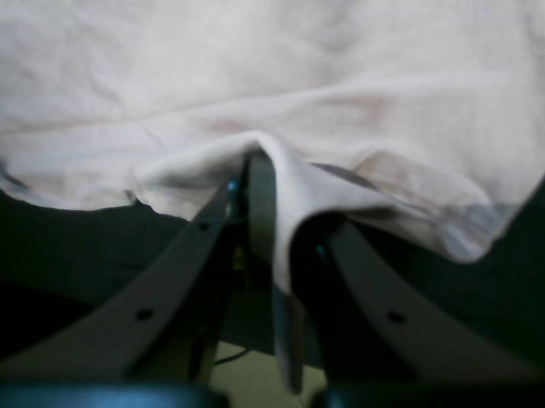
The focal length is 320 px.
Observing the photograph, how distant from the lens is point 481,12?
13.8 centimetres

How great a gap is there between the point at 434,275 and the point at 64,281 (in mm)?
368

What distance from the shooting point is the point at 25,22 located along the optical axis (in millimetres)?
290

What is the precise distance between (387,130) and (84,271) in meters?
0.32

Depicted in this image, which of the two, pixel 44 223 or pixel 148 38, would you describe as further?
pixel 44 223

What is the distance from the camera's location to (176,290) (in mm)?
63

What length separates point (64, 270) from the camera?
1.132ft

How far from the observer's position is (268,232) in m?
0.09

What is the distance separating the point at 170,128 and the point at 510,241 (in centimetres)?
21.6

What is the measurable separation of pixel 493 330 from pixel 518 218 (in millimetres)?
59

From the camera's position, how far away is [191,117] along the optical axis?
22.0 cm

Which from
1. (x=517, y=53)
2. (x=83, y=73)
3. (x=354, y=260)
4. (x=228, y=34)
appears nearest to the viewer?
(x=354, y=260)

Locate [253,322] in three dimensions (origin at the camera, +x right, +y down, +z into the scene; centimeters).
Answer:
(-1.4, 8.6, 23.1)

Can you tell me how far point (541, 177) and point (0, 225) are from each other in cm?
54.3

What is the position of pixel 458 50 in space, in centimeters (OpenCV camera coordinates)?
(8.5, -7.0, 14.6)

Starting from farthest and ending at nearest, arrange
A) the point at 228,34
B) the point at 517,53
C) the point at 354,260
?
1. the point at 228,34
2. the point at 517,53
3. the point at 354,260

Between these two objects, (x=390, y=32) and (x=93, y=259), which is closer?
(x=390, y=32)

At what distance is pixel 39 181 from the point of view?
0.33 metres

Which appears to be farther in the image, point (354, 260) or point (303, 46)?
point (303, 46)

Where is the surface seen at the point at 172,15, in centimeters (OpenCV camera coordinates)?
(-6.7, -12.6, 20.9)

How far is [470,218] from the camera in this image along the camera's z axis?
0.14m

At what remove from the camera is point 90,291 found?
12.85 inches

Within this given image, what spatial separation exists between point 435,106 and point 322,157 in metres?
0.06
